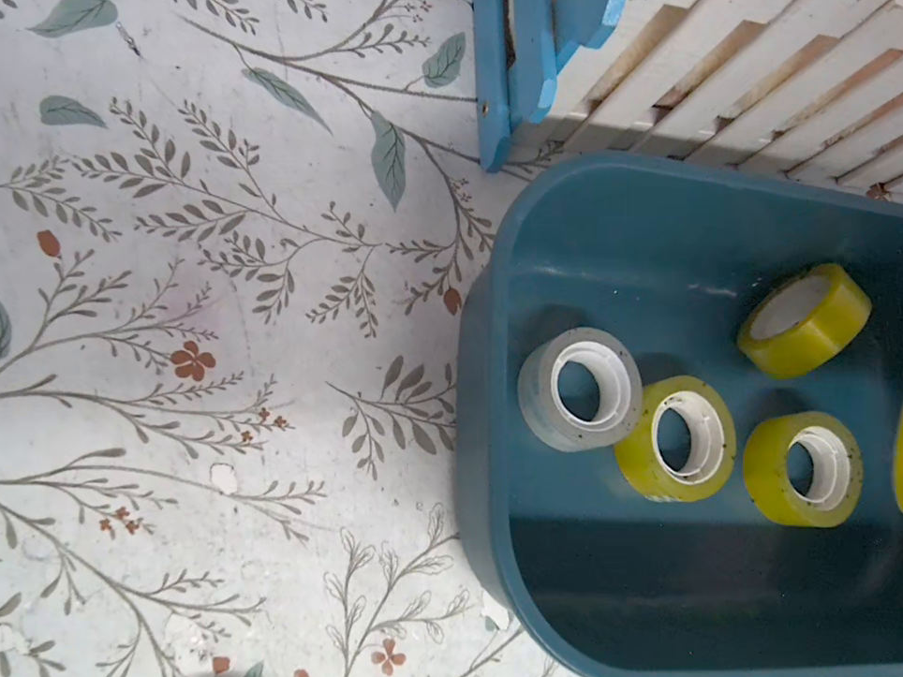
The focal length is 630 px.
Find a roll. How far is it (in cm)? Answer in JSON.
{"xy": [824, 502], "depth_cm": 28.1}
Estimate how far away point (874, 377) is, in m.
0.32
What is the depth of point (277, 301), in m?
0.25
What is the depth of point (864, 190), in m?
0.33
